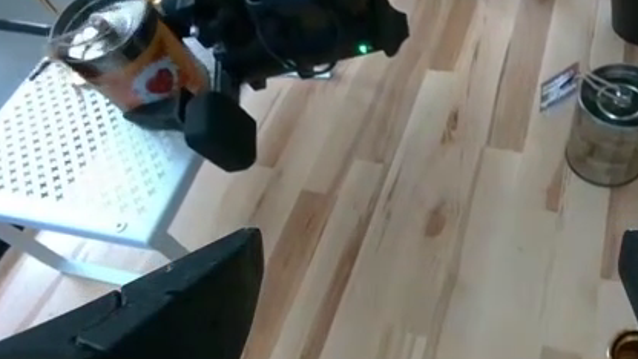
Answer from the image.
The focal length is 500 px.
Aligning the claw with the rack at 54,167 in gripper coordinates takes 0.293 m to the left and 0.081 m down.
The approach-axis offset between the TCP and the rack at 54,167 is 0.286 m.
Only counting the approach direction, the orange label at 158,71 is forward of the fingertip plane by 0.271 m.
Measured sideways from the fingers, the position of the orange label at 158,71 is 0.186 m to the left.
